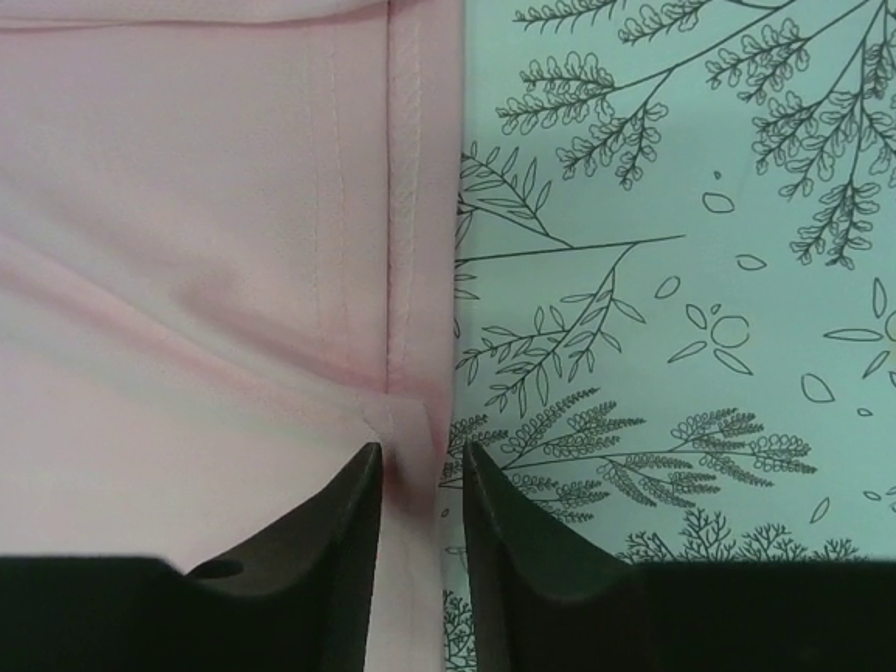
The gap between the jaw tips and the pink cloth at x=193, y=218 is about 3.3 inches.
